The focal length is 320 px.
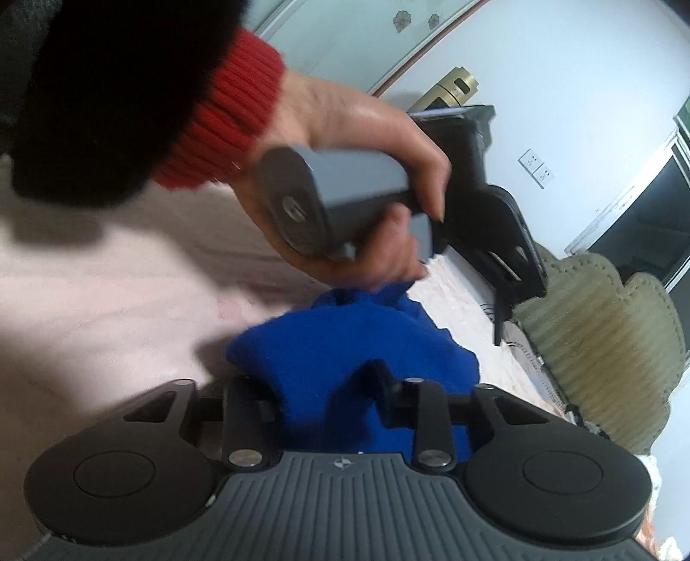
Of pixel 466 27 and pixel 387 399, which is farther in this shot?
pixel 466 27

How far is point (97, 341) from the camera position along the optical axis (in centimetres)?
9.0

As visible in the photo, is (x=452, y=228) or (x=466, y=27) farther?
(x=466, y=27)

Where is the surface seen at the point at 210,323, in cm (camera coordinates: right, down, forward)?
(-5.9, 1.6, 13.8)

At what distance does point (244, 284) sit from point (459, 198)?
133 millimetres

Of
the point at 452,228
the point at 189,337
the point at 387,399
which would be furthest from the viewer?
the point at 452,228

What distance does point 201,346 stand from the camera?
126 millimetres

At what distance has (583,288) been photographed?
1.14m

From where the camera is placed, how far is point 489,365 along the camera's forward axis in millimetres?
423

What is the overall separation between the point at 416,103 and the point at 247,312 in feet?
3.90

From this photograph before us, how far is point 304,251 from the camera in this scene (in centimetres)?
12.2

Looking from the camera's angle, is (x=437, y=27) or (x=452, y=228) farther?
(x=437, y=27)

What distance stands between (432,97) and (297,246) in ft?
3.91

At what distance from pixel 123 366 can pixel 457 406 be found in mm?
113

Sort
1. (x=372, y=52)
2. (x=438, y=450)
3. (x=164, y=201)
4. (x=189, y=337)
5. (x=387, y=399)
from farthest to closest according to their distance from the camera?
1. (x=372, y=52)
2. (x=164, y=201)
3. (x=189, y=337)
4. (x=387, y=399)
5. (x=438, y=450)

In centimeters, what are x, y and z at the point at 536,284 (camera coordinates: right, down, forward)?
(13.3, -0.3, 18.9)

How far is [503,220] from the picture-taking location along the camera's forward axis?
6.79 inches

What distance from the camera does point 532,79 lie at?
3.411ft

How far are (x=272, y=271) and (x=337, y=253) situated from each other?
0.09 meters

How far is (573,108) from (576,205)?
46.5 centimetres

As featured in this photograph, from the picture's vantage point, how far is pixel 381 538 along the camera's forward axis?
0.126ft

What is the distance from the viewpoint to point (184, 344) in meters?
0.12

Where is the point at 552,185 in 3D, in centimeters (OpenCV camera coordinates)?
(93.9, -45.9, 114.5)
